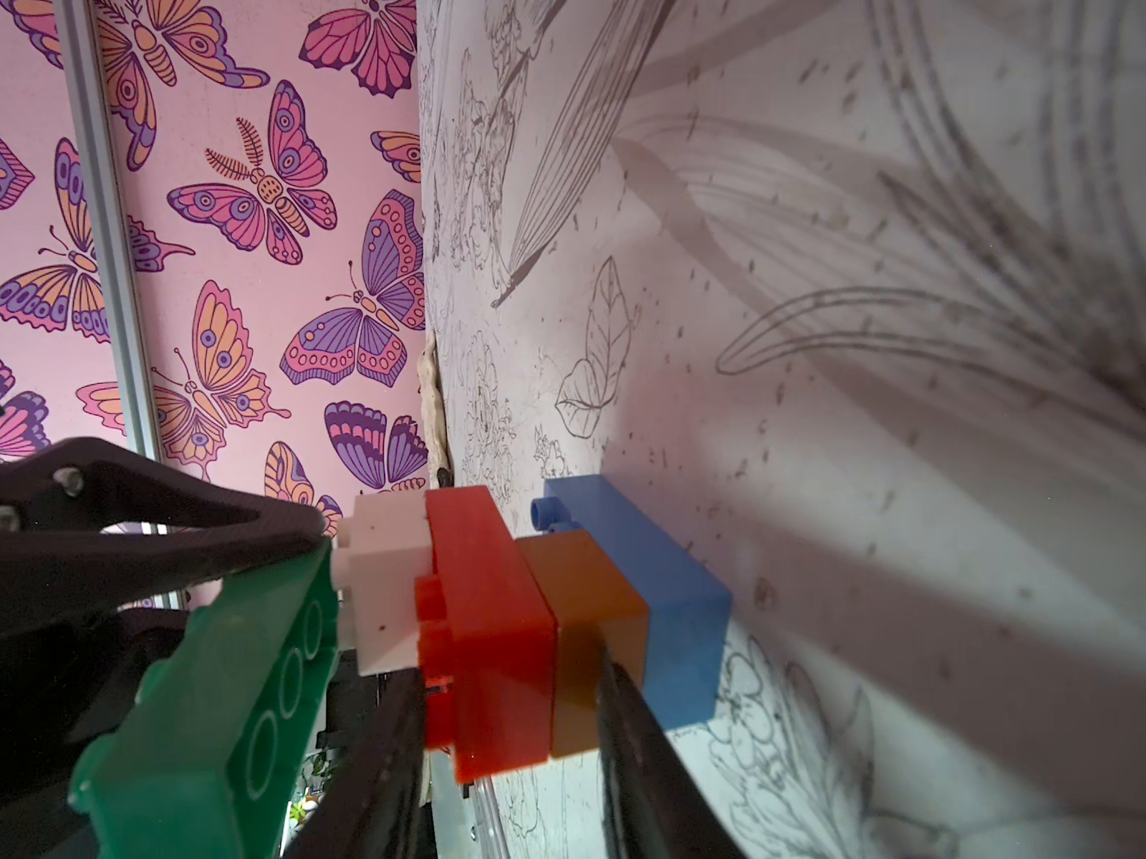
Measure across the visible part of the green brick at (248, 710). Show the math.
True size ~ 3.3 cm
Edges: (144, 677), (310, 730)
Apparent size = sqrt((310 - 144)**2 + (730 - 677)**2) = 174 px
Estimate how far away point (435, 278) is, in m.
0.536
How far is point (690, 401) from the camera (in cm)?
11.0
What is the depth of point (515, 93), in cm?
22.4
